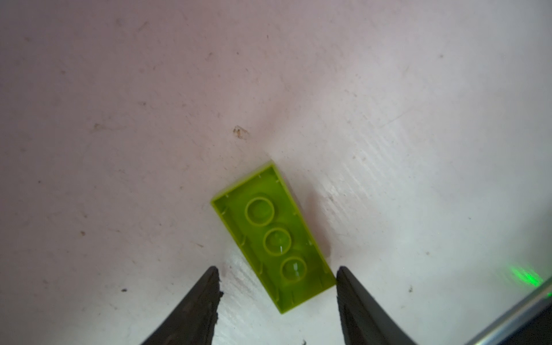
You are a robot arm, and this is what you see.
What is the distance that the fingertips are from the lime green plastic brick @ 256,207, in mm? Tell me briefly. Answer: 36 mm away.
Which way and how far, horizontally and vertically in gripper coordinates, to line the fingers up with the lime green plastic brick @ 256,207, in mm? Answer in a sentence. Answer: The gripper should go 9 mm to the left and 34 mm up.
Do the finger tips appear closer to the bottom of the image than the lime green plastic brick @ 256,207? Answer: Yes.
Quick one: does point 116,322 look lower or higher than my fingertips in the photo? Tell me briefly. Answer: In the photo, point 116,322 appears lower than the fingertips.
